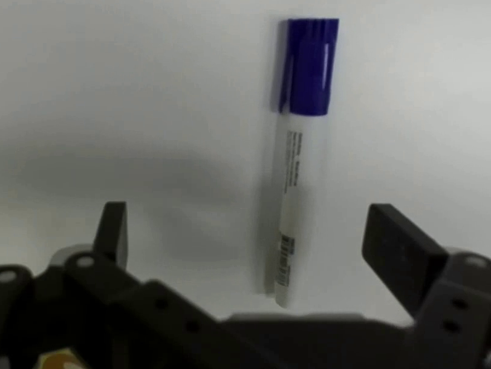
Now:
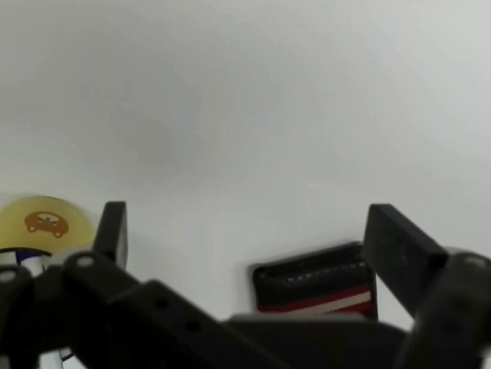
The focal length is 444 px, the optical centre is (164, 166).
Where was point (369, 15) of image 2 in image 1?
out of view
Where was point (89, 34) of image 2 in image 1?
out of view
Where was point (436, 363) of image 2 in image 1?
on the gripper
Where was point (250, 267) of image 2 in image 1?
hidden
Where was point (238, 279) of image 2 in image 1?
hidden
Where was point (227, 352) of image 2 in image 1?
on the gripper
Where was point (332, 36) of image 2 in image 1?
out of view
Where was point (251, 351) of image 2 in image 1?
on the gripper
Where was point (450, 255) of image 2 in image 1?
on the gripper
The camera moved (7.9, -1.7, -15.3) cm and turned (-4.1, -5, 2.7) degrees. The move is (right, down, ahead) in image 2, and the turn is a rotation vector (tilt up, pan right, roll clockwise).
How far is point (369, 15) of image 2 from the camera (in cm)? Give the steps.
Match in image 1: out of view, so can't triangulate
Estimated depth ≈ 31.8 cm
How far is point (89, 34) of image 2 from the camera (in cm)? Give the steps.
Match in image 1: out of view, so can't triangulate
Estimated depth ≈ 30.5 cm
